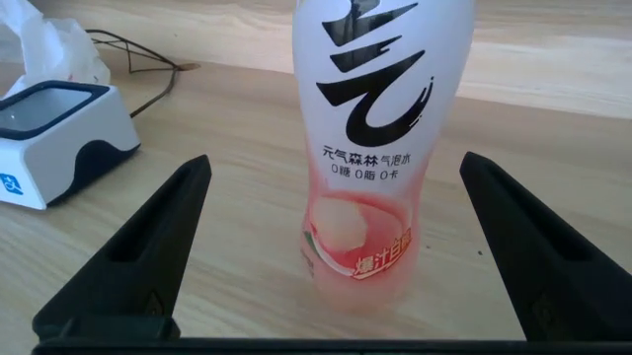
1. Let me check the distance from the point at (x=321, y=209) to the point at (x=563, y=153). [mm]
Close to 306 mm.
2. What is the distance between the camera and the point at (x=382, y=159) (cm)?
Approximately 11.8 cm.
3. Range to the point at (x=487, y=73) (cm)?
About 41.0 cm.
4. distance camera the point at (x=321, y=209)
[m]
Depth: 0.143 m.
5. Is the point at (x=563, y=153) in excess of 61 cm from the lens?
no
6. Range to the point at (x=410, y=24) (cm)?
9.0 cm or so.
